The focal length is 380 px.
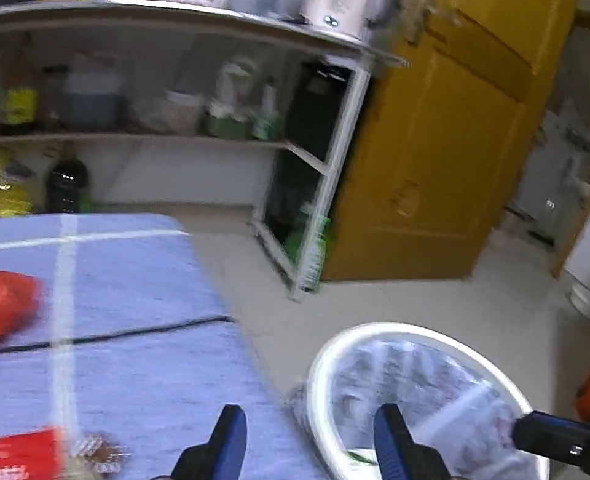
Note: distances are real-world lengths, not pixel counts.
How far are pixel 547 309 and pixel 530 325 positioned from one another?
34.7cm

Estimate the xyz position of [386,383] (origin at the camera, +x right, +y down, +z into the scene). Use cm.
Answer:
(10.4, 15.9, 39.5)

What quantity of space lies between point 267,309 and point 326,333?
0.178 m

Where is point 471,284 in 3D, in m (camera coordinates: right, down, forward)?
(0.794, 0.173, 1.563)

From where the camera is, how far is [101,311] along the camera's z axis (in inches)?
10.69

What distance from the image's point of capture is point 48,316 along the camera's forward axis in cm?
25.0

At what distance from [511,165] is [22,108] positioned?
5.518 feet

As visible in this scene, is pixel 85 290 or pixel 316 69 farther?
pixel 316 69

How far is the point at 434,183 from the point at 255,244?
2.164 feet

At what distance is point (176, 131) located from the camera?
100.9 centimetres

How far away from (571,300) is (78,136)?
2.475 metres

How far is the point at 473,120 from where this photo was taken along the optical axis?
1.140 metres

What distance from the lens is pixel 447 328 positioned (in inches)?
46.17

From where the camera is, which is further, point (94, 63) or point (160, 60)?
point (160, 60)

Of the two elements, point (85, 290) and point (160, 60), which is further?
point (160, 60)

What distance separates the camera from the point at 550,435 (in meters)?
0.133

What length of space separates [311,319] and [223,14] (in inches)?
31.83

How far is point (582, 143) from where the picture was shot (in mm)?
2794

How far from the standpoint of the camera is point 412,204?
122.3cm

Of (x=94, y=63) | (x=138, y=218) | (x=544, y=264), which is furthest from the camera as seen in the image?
(x=544, y=264)

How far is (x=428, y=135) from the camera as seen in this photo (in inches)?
43.31

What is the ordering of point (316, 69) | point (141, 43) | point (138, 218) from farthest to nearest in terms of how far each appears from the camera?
point (316, 69) → point (141, 43) → point (138, 218)

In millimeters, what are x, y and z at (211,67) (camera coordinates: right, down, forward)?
(-261, -559, 1098)
